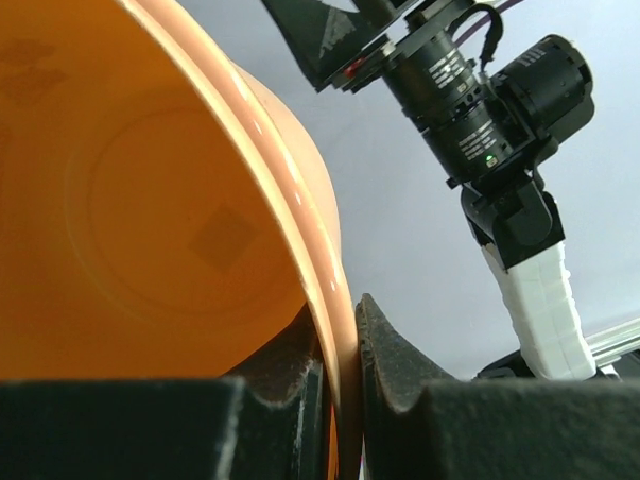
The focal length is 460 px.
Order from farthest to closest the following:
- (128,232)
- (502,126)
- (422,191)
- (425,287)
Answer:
(425,287), (422,191), (502,126), (128,232)

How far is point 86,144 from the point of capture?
0.594ft

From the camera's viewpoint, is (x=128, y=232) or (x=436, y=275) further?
(x=436, y=275)

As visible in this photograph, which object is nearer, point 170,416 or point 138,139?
point 170,416

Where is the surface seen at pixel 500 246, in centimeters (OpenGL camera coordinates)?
(14.8, -0.6, -36.6)

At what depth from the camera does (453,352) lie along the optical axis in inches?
31.37

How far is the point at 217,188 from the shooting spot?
187 millimetres

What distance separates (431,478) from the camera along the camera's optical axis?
0.034 metres

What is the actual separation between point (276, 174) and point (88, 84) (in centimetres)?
11.5

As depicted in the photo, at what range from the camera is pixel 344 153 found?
2.182 ft

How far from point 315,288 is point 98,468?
0.061 m

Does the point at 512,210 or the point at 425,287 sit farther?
the point at 425,287

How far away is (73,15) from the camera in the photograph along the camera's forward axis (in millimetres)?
141

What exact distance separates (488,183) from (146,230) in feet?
0.866

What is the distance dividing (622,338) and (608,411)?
1.045 meters

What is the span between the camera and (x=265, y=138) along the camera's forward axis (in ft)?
0.280

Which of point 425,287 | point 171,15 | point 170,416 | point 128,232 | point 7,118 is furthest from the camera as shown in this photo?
point 425,287

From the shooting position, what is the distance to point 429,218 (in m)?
0.709

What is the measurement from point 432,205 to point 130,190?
0.575m

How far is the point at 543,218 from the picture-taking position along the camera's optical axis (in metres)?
0.350

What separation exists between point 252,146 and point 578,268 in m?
0.870

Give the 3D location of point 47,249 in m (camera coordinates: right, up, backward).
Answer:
(-0.108, -0.004, -0.189)

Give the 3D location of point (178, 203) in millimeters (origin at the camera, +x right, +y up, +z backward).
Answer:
(-56, 15, -189)
